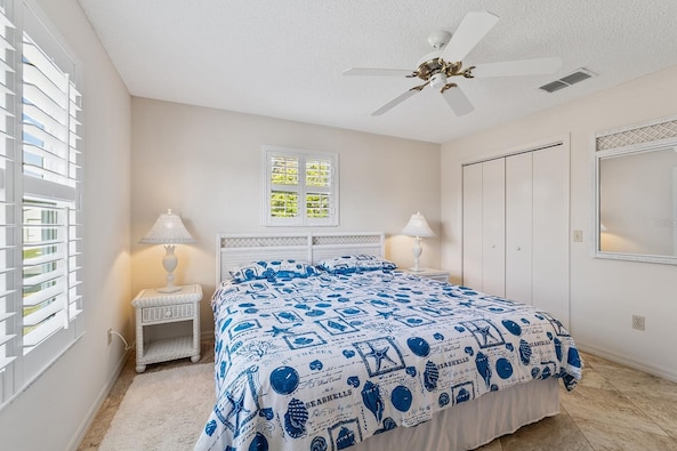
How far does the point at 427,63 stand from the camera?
181 cm

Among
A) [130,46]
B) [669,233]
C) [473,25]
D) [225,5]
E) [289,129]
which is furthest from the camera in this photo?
[289,129]

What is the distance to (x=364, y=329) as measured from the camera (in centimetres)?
166

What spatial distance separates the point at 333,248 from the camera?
378 centimetres

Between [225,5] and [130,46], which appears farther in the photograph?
[130,46]

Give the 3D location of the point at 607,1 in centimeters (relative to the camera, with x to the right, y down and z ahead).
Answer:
(156, -130, 174)

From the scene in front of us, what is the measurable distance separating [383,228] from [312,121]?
1757 millimetres

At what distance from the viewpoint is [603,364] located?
277 cm

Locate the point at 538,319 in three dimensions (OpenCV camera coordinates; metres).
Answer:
(1.28, 0.60, 1.92)

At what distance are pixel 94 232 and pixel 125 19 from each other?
1.40m

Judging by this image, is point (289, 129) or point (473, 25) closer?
point (473, 25)

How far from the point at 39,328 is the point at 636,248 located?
428 centimetres

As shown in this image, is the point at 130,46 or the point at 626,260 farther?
the point at 626,260

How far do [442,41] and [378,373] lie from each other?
204cm

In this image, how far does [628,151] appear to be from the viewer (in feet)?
8.94

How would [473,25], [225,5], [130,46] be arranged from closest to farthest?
[473,25] < [225,5] < [130,46]

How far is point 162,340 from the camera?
2.87m

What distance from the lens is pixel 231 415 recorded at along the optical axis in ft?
3.83

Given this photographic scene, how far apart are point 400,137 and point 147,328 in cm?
395

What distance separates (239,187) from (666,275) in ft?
13.4

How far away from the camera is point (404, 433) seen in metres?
1.50

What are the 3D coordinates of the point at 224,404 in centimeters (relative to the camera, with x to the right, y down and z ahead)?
(-47, 73, 118)

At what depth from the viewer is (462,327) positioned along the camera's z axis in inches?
67.7
